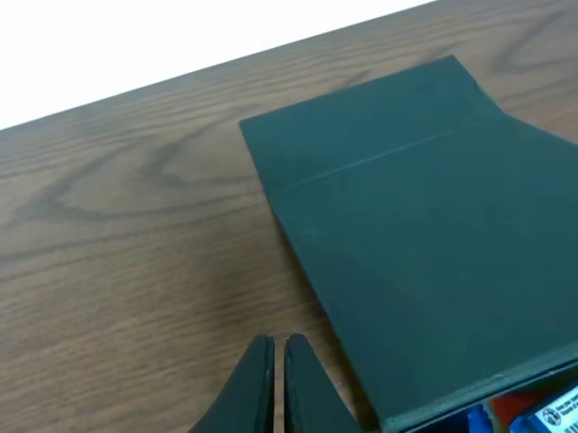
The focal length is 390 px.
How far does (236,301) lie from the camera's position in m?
0.251

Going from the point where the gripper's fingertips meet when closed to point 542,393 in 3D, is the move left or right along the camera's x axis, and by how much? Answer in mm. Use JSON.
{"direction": "right", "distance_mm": 104}

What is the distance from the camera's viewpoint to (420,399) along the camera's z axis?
0.154 meters

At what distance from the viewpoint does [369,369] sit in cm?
16.9

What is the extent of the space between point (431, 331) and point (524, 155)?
6.43 inches

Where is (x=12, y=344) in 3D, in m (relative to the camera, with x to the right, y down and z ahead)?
(-0.178, 0.082, 0.243)

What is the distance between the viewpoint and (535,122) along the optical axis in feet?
1.021

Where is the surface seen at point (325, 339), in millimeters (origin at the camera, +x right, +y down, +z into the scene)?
(22, 75, 237)

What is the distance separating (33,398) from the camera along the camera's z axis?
0.227 metres

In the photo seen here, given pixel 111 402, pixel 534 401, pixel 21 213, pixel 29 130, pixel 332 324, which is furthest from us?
pixel 29 130

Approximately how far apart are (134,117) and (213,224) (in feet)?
0.441

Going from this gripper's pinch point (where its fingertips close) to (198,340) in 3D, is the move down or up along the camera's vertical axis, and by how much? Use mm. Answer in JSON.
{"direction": "down", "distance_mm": 43}

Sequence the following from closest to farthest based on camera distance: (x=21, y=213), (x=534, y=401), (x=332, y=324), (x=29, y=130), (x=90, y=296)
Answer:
(x=534, y=401), (x=332, y=324), (x=90, y=296), (x=21, y=213), (x=29, y=130)

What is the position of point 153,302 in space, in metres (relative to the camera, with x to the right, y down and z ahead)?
(-0.089, 0.056, 0.253)

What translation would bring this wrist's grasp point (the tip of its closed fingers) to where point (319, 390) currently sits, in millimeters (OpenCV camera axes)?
(9, -5, -30)

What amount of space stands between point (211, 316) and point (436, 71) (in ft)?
0.912

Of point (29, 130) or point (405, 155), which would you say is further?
point (29, 130)

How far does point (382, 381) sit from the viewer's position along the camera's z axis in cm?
16.3

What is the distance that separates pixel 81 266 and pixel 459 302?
0.787 ft

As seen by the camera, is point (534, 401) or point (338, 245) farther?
point (338, 245)

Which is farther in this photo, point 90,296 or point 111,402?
point 90,296

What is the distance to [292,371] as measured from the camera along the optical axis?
0.239 feet

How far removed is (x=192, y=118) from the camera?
33.1 centimetres

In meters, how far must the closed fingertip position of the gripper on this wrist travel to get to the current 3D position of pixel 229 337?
0.154

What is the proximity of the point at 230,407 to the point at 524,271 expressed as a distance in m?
0.180

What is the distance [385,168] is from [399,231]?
70 millimetres

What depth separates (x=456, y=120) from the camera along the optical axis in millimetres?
313
